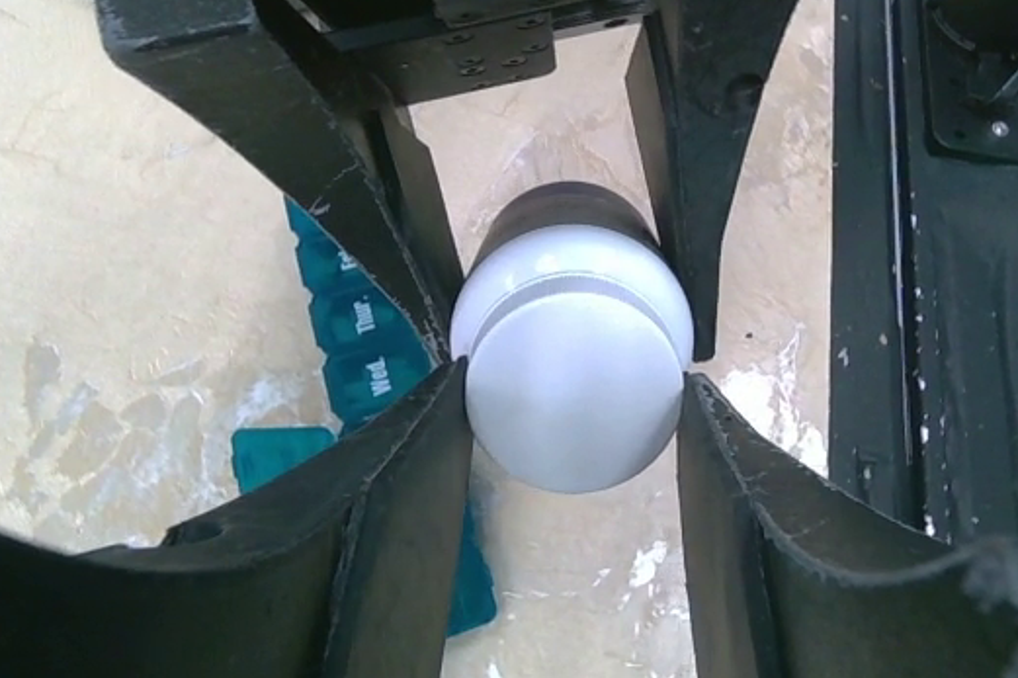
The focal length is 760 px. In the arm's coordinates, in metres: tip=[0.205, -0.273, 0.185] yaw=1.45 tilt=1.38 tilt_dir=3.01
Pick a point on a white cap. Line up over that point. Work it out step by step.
White cap: at (571, 358)
Spot straight below the gripper: (574, 387)
Error right in the image ≈ -0.001 m
Error up in the image ≈ -0.002 m
Image right, in the arm's axes = (cos(yaw), sin(yaw)) = (cos(1.45), sin(1.45)) = (0.121, 0.993)
Image up, in the arm's axes = (-sin(yaw), cos(yaw)) = (-0.993, 0.121)
Move = error right · image right + error up · image up = -0.001 · (0.121, 0.993) + (-0.002) · (-0.993, 0.121) = (0.002, -0.001) m
New position = tip + move = (0.205, -0.273) + (0.002, -0.001) = (0.207, -0.274) m
Length of the move = √(0.002² + (-0.001)²) = 0.002 m
Lined up before moving (within 0.02 m)? 0.002 < 0.02, so yes
